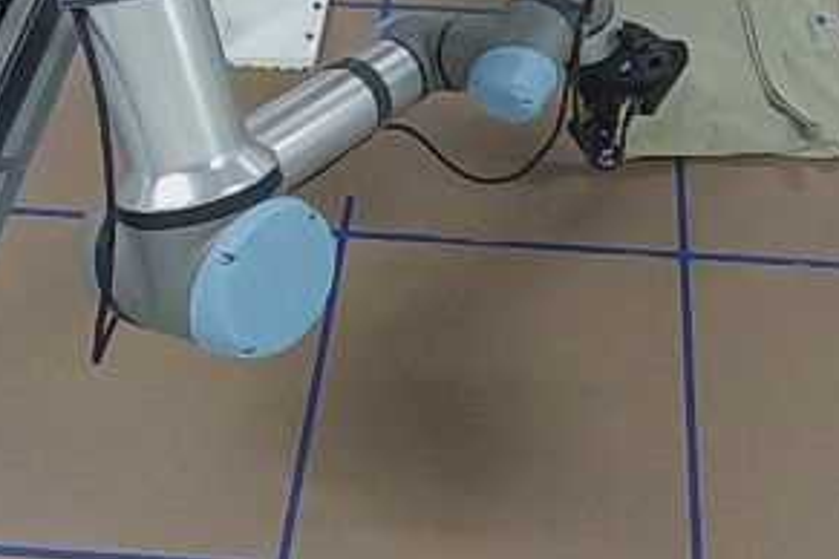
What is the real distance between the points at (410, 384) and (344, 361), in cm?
7.8
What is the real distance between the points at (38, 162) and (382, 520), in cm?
63.6
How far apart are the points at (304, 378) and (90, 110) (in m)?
0.496
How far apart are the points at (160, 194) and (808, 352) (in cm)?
74.0
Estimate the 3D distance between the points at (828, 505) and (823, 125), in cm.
48.8
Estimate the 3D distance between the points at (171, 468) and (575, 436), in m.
0.412
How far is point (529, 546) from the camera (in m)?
1.031
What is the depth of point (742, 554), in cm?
103.1
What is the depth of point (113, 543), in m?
1.033
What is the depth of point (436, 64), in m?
1.047
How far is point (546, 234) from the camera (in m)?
1.253
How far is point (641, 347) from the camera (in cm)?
116.3
